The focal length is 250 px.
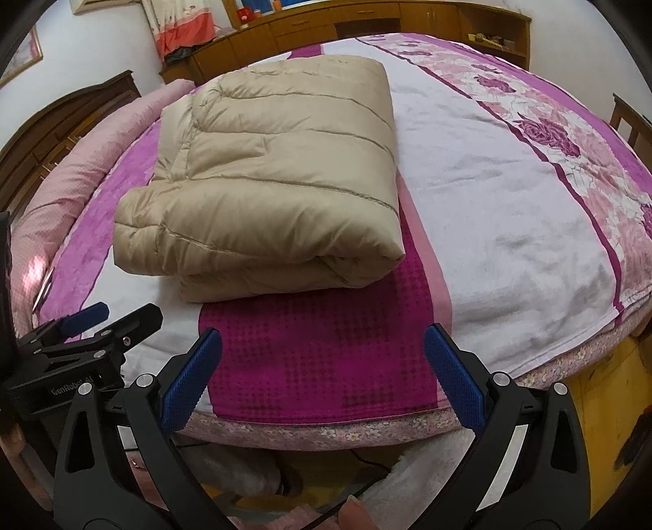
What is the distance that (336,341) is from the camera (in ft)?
0.548

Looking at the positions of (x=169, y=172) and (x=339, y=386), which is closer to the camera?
(x=339, y=386)

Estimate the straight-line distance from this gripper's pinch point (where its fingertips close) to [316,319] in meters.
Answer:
0.045

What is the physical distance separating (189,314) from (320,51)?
4.102 ft

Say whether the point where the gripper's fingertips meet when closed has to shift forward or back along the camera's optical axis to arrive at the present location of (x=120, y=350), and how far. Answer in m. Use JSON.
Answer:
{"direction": "back", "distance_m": 0.032}

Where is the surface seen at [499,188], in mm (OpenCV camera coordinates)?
(179, -74, 196)

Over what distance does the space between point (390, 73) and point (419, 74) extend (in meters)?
0.068

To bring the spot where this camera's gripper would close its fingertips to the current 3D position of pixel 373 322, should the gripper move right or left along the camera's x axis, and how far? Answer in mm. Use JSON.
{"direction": "right", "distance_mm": 34}

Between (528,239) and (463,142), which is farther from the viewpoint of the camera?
(463,142)

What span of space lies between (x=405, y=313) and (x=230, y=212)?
12.8 cm

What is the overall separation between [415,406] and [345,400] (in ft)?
0.161

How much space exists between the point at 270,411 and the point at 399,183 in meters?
0.236

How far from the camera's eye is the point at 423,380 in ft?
0.474

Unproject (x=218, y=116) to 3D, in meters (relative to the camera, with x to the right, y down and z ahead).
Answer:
(-0.094, -0.131, 0.182)

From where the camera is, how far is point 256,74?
20.0 centimetres

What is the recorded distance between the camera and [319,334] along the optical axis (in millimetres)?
170

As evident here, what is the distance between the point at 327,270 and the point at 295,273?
0.020 metres

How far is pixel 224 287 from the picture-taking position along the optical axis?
178 mm

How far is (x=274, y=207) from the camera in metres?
0.126

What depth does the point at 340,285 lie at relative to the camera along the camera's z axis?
16.4 centimetres

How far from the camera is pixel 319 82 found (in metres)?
0.175

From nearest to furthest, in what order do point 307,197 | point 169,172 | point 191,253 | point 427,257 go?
point 307,197, point 191,253, point 427,257, point 169,172

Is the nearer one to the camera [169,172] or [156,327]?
[156,327]

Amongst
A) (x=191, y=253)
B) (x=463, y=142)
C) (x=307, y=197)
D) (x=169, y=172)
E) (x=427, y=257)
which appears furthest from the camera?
(x=463, y=142)

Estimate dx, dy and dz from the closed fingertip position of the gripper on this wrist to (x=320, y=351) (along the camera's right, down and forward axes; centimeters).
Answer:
(-0.2, 2.7, 3.8)

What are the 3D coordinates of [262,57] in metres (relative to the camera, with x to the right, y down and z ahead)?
(-0.526, -1.779, 1.581)

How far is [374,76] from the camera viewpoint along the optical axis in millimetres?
216
